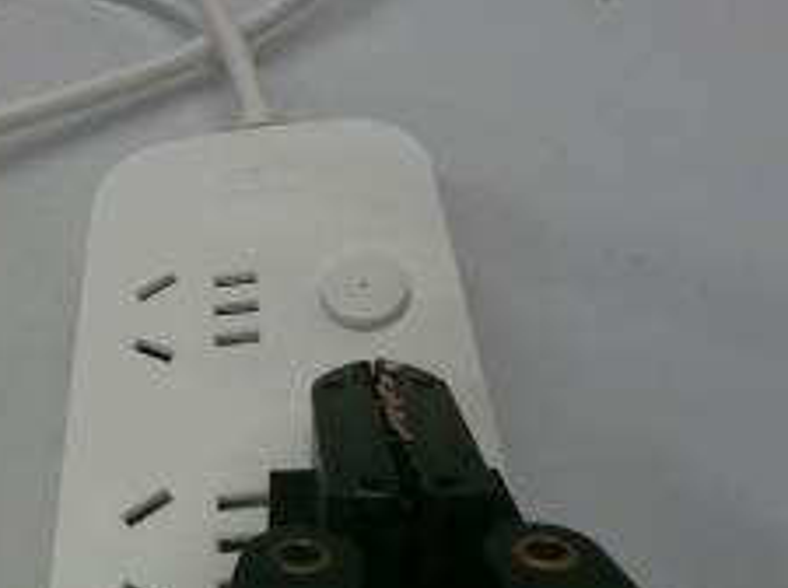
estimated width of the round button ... 14 millimeters
